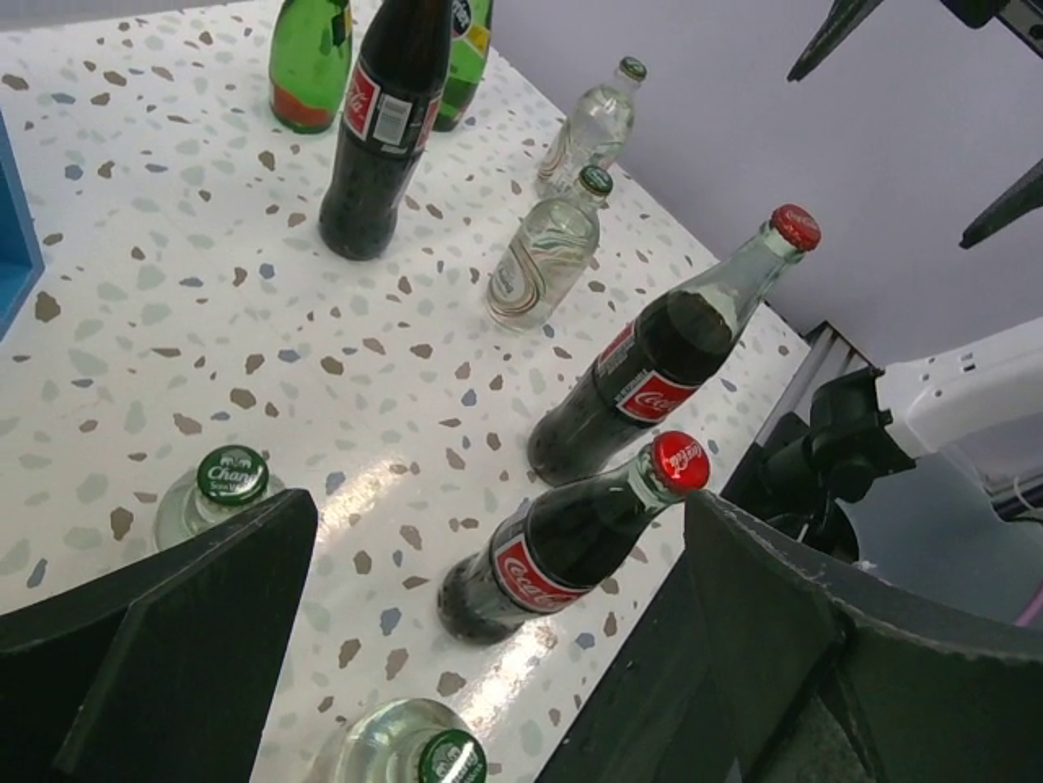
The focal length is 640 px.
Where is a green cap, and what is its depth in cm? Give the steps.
Pixel: (233, 472)
Edge pixels: (233, 446), (233, 506)
Size in pixels = 506 - 446 = 60 px
True size: about 2.5 cm
Depth = focal length * true size / size in pixels = 640 * 2.5 / 60 = 26.7 cm
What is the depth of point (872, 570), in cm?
62.6
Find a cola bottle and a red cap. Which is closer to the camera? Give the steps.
Cola bottle: at (396, 82), depth: about 41.6 cm
Red cap: at (791, 219), depth: about 31.9 cm
Comparison: 31.9 < 41.6
Closer to the camera: red cap
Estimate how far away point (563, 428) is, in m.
0.48
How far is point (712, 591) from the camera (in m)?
0.12
